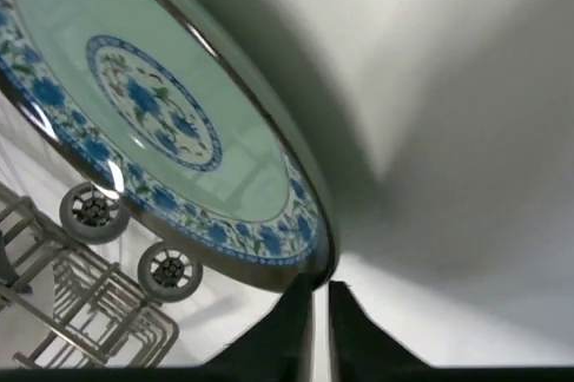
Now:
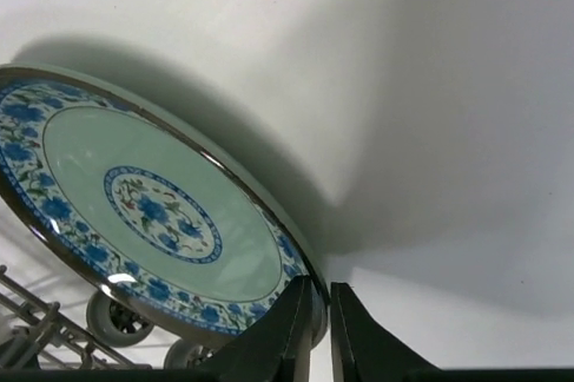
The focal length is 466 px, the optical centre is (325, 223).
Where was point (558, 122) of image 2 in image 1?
out of view
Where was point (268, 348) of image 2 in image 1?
on the gripper
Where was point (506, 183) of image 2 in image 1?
out of view
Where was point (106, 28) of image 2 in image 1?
out of view
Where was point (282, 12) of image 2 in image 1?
out of view
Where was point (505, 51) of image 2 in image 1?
out of view
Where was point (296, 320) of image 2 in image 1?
on the gripper
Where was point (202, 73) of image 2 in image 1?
out of view
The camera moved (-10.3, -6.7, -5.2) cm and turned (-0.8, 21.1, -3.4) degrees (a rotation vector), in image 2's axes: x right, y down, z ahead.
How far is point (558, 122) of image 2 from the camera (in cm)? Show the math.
Match in image 1: out of view, so can't triangulate
Depth by eye: about 9.4 cm
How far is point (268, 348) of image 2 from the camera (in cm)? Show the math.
Match in image 1: it moves with the camera, so can't triangulate
Depth by eye: about 8.8 cm
